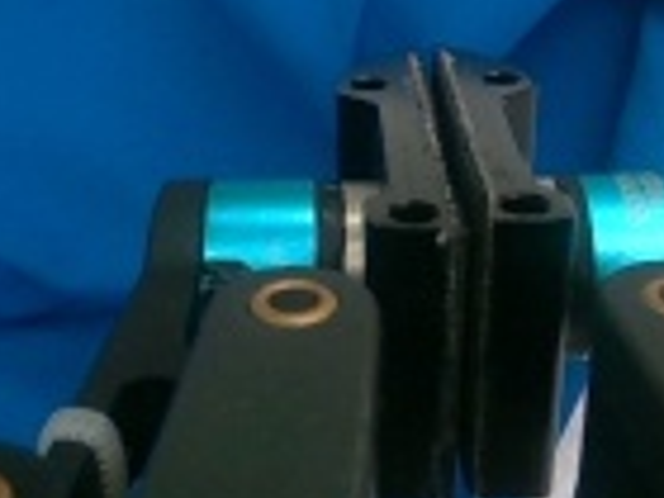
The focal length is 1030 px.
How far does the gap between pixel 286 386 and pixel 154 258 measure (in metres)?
0.027

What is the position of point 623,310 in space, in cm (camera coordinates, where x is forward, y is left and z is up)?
(7.4, -2.1, -0.4)

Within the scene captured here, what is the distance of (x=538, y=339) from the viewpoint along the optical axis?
0.089 meters

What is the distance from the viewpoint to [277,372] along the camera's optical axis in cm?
6.8

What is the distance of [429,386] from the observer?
89 mm

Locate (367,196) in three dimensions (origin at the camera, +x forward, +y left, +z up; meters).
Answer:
(0.091, -0.003, 0.005)

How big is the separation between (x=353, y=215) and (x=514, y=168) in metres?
0.015

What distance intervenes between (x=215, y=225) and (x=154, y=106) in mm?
64

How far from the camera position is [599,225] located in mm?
90

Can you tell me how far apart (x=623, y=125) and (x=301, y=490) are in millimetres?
93

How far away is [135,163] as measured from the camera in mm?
146

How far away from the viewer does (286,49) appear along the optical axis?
14.7 cm

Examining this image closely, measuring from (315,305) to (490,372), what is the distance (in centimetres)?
2.1

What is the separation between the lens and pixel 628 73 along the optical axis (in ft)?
0.474

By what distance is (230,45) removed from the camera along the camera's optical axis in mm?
154

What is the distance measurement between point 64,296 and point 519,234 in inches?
2.85

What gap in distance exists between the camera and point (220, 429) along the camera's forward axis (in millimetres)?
63

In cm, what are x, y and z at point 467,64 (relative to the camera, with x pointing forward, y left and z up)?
(11.2, -1.5, 2.0)
